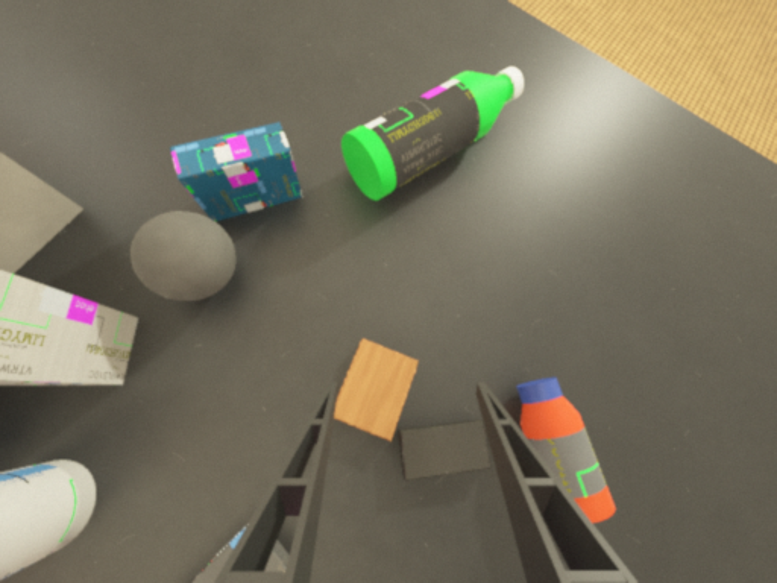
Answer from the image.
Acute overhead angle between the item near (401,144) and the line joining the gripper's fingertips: 38°
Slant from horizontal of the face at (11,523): 90°
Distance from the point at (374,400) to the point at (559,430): 13.2 cm
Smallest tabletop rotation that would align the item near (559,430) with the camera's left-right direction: 76°
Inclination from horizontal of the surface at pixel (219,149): 0°
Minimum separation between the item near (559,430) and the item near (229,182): 25.1 cm
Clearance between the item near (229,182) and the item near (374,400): 14.8 cm
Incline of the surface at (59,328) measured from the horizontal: 90°
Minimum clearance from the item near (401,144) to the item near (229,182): 4.7 cm
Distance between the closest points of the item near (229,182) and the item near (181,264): 1.5 cm
